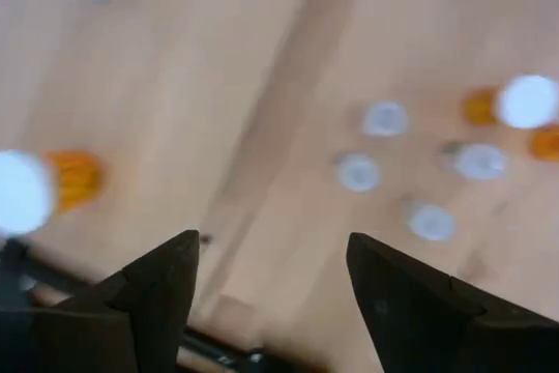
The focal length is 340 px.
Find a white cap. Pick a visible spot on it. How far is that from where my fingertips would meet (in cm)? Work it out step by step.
Where the fingertips would meet: pixel (275, 249), depth ~ 11.0 cm
White cap: pixel (9, 191), depth ~ 17.5 cm
Forward = object depth - fingertip depth = 17.5 - 11.0 = 6.5 cm
Right of the fingertips ~ -13.3 cm
Down from the fingertips ~ -1.9 cm
Total distance = sqrt(forward**2 + right**2 + down**2) = sqrt(6.5**2 + (-13.3)**2 + (-1.9)**2) = 14.9 cm
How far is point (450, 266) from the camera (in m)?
0.376
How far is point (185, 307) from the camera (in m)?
0.093
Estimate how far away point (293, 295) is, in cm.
38.9
